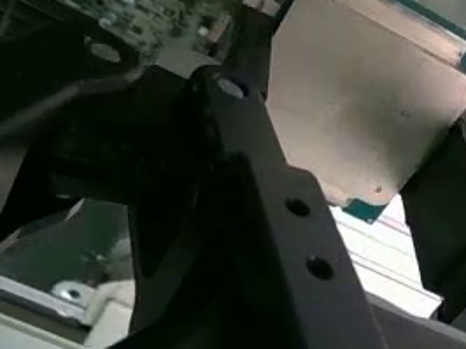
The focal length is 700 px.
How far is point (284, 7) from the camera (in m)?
0.135
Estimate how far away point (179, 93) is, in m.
0.114
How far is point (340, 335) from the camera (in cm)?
6.9
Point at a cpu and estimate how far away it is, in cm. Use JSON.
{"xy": [370, 109], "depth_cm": 14.4}
